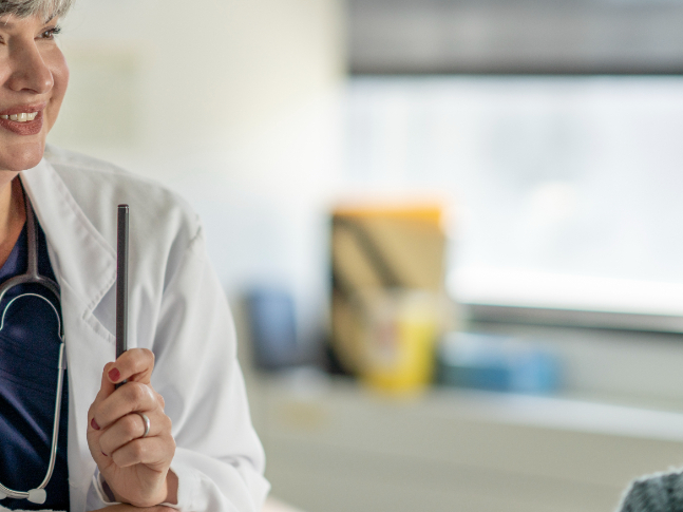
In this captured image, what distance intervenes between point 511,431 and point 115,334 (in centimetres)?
192

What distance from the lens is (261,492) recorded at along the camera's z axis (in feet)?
5.04

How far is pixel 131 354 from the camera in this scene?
129 cm

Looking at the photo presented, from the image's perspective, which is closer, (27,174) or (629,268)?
(27,174)

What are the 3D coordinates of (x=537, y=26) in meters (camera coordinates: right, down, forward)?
(0.63, -0.73, 3.57)

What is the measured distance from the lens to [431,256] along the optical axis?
3574 millimetres

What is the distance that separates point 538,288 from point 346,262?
0.62 meters

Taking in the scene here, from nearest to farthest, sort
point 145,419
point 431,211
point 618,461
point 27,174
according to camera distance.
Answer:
point 145,419 → point 27,174 → point 618,461 → point 431,211

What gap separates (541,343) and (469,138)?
714 mm

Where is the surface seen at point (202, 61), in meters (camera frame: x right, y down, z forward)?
(-0.41, -0.58, 3.31)

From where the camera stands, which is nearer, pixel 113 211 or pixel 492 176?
pixel 113 211

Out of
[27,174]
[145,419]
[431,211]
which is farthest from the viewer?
[431,211]

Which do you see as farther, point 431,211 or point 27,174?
point 431,211

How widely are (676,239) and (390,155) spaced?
3.27ft

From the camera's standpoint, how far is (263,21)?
3.56 m

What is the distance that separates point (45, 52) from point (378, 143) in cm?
251

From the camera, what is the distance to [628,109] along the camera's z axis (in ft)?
11.4

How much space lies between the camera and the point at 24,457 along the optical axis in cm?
141

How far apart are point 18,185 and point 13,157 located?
17 centimetres

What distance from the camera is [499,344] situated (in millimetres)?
3510

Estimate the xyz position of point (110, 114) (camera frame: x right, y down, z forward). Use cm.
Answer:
(-62, -38, 298)

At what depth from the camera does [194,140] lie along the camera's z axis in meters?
3.30

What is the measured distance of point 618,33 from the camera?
346 cm
